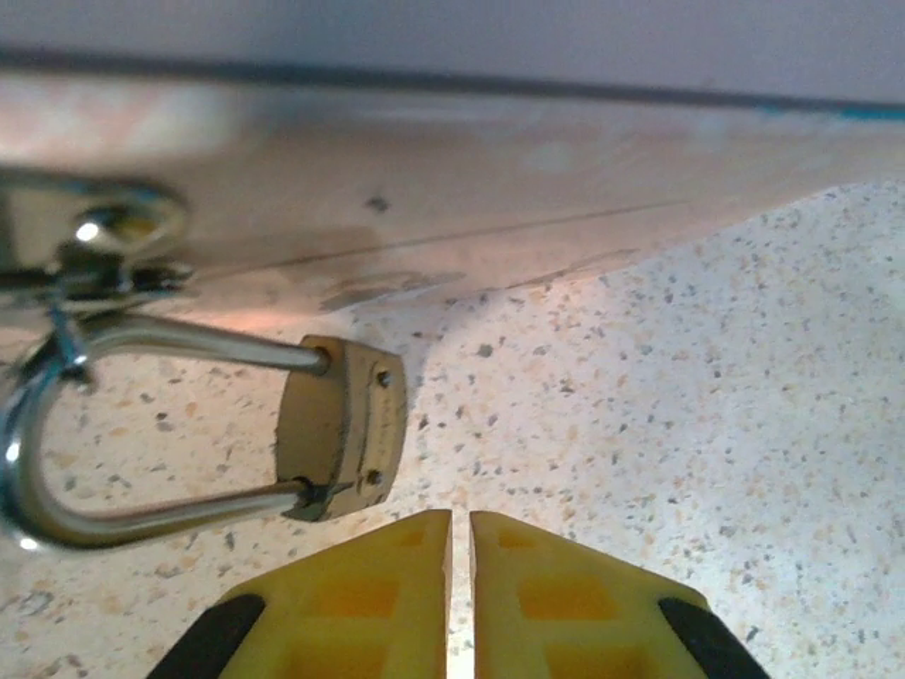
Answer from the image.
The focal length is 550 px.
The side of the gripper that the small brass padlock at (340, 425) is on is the left.
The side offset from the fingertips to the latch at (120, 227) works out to 0.9 in to the left.
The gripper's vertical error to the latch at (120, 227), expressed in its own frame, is 2.5 in up.
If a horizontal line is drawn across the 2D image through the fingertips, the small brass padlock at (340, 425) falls above it.
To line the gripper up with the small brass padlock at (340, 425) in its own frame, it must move 0.8 in up.
